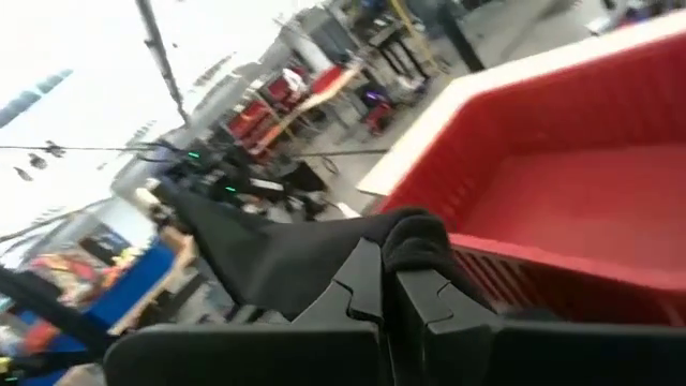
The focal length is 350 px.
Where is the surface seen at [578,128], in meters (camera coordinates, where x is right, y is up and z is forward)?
(0.478, 0.137, 0.710)

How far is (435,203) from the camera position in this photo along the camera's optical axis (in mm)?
807

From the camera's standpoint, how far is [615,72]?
60.1 cm

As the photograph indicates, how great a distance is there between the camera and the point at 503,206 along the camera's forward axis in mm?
796

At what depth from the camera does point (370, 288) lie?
2.83 inches

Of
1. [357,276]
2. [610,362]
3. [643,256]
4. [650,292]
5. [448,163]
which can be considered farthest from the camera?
[448,163]

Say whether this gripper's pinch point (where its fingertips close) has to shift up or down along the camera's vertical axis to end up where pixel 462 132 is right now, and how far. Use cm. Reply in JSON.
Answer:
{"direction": "up", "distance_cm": 16.5}

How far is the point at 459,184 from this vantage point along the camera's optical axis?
2.718 ft

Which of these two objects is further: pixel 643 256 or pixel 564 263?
pixel 643 256

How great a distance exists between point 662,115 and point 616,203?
168 millimetres

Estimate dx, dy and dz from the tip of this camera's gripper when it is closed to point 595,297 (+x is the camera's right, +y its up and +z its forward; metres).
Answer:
(0.284, -0.103, 0.298)

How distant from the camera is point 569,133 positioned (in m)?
0.730

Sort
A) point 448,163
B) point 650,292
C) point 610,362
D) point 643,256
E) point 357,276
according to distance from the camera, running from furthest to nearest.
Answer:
point 448,163 > point 643,256 > point 650,292 > point 357,276 > point 610,362

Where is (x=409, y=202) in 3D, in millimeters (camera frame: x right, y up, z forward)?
(144, -16, 782)

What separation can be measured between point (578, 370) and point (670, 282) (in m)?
0.377

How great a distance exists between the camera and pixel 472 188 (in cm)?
84.3

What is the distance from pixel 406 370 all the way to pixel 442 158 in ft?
2.530

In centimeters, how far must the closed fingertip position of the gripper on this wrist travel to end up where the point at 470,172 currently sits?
78.7

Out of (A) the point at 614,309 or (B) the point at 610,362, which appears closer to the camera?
(B) the point at 610,362

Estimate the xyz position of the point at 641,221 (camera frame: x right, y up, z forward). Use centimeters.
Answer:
(48.9, -4.4, 56.9)

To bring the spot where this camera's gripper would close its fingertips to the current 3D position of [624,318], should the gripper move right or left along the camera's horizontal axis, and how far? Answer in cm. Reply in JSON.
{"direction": "right", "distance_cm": 31.2}

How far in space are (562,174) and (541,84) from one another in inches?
7.73

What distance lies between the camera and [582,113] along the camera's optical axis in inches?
26.92

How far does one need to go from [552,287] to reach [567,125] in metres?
0.426

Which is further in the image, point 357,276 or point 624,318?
point 624,318

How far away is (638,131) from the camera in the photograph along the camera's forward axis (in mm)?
642

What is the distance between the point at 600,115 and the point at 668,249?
0.911 ft
